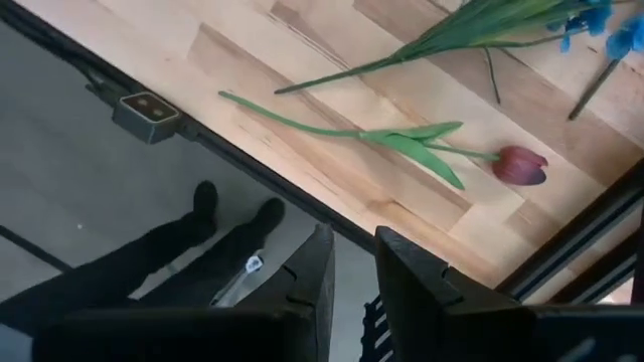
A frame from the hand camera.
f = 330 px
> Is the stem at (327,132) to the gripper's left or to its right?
I'd say left.
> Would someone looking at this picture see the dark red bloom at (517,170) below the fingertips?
No.
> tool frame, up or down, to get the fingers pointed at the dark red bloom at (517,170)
Shift down.
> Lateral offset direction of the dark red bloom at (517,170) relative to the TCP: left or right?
Going by the photo, right.
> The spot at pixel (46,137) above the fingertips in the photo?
Yes.
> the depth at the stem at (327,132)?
That's 34 centimetres.
